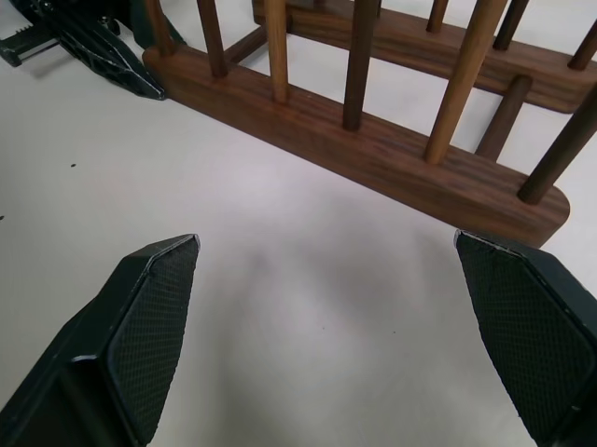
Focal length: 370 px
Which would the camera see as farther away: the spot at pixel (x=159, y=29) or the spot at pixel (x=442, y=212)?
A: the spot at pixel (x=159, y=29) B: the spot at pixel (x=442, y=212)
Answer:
A
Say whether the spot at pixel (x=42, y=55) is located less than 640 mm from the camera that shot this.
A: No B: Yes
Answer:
B
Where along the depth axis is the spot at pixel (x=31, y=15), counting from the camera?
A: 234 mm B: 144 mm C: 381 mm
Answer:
A
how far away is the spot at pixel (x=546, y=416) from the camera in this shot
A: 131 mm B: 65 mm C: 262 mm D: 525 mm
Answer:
B
